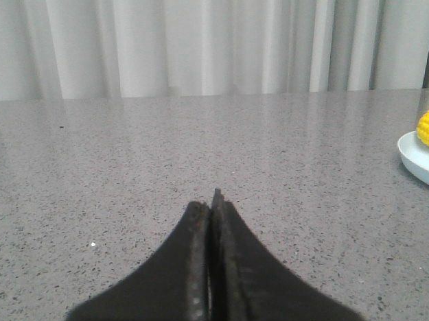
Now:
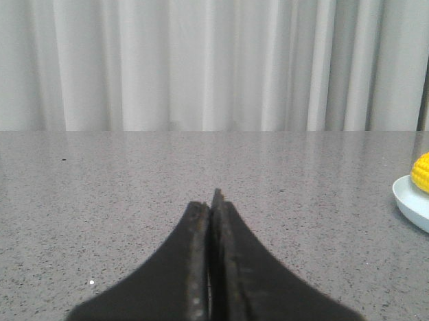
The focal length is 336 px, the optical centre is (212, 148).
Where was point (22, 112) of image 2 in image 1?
[17, 81]
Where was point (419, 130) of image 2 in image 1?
[424, 87]
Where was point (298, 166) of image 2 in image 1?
[300, 127]
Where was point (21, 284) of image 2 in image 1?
[22, 248]
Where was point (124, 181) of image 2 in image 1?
[123, 146]
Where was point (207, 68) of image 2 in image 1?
[205, 29]
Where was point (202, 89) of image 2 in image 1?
[201, 51]
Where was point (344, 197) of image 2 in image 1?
[347, 155]
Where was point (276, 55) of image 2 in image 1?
[277, 12]
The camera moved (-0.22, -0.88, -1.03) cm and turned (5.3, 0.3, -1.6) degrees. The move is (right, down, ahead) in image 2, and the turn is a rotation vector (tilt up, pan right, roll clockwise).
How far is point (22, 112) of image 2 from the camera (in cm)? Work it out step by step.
In image 1: (17, 81)
Lens distortion: small
Corrected for the turn = (17, 81) rotated by (-5.3, -0.3, 1.6) degrees = (19, 107)
Disparity in y = 107 - 112 = -5 px, too small to triangulate
Depth by eye ≈ 75.1 cm
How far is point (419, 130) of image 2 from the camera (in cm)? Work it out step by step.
In image 1: (424, 87)
Lens distortion: small
Corrected for the turn = (424, 87) rotated by (-5.3, -0.3, 1.6) degrees = (420, 125)
Disparity in y = 125 - 130 = -5 px, too small to triangulate
Depth by eye ≈ 76.7 cm
